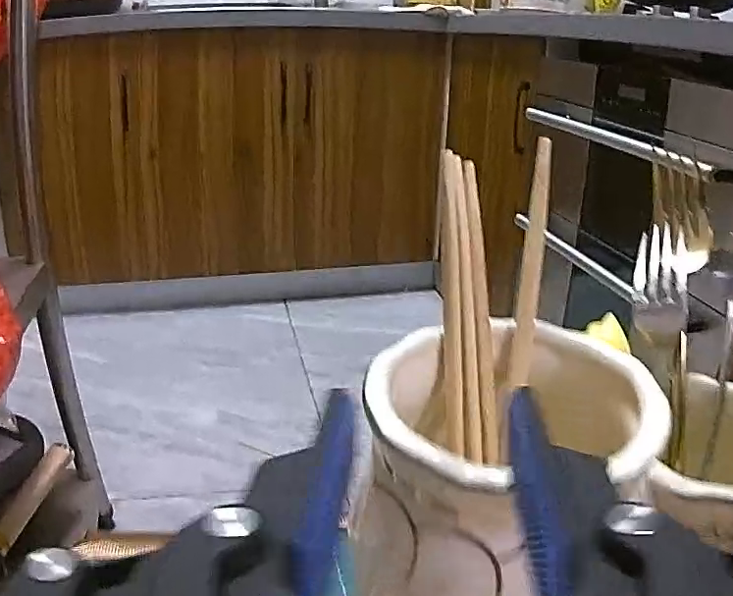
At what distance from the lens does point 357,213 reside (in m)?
1.61

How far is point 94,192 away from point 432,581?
1491mm

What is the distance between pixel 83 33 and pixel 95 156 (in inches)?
12.09

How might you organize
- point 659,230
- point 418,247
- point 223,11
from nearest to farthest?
point 659,230, point 223,11, point 418,247

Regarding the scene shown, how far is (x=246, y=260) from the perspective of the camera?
5.213ft

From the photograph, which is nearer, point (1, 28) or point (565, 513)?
point (565, 513)

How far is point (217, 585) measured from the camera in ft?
0.23

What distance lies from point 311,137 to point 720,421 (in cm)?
138.9

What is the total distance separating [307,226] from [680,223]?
1389 mm

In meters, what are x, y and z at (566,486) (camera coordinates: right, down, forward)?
(0.032, 0.031, 0.091)

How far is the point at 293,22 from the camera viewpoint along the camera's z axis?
135.4 centimetres

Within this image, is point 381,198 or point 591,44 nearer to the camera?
point 591,44

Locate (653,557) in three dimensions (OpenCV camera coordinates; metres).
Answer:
(0.037, 0.035, 0.069)

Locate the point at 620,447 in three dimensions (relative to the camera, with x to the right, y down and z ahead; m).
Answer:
(0.073, 0.045, 0.162)

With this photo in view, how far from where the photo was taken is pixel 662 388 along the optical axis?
0.22 m

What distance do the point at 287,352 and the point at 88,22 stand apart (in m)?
0.94

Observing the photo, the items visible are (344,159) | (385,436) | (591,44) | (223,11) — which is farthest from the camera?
(344,159)

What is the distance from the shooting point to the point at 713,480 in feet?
0.70

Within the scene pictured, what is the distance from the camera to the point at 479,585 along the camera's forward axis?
0.450ft

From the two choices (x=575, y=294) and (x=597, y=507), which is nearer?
(x=597, y=507)

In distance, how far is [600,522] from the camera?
81 mm

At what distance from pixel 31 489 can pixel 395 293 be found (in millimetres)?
1227

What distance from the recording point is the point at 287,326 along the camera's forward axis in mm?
1543
